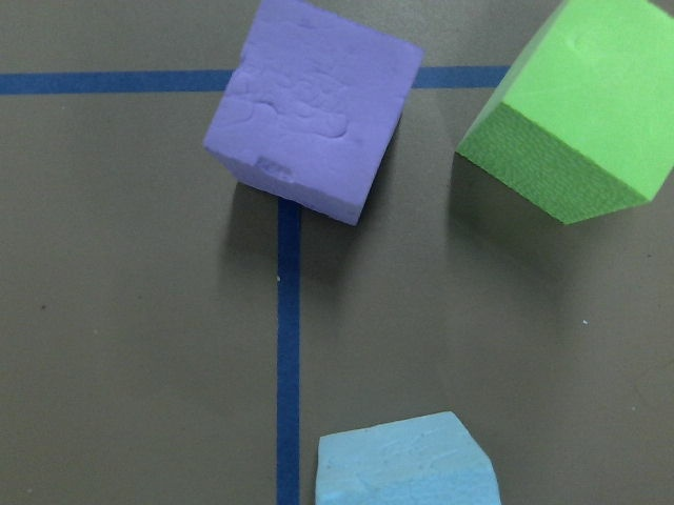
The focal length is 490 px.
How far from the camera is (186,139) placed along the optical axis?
22.4cm

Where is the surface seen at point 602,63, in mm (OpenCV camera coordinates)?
(90, -64, 165)

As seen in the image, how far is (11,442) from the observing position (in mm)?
214

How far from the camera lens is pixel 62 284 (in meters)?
0.219

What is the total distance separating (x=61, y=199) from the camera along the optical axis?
0.728ft

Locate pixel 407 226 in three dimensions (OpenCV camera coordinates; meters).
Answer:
(0.032, -0.011, 0.221)

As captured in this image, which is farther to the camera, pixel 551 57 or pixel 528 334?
pixel 528 334

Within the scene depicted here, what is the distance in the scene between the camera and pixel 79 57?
0.226 metres

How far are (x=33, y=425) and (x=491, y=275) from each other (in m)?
0.215

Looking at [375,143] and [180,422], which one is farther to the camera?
[180,422]

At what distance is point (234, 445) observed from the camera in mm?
214

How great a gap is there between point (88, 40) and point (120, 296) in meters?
0.121

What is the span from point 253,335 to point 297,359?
0.023 m

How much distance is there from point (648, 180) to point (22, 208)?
0.836 ft

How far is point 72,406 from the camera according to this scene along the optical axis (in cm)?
21.5

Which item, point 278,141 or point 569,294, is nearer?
point 278,141

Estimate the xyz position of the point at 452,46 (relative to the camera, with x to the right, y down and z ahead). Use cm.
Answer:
(5.4, -9.6, 22.7)

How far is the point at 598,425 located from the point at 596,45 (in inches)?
6.23

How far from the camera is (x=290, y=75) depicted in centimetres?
16.7

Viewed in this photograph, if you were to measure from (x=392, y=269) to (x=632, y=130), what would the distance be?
106 millimetres

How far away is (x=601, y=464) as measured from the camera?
0.702 ft
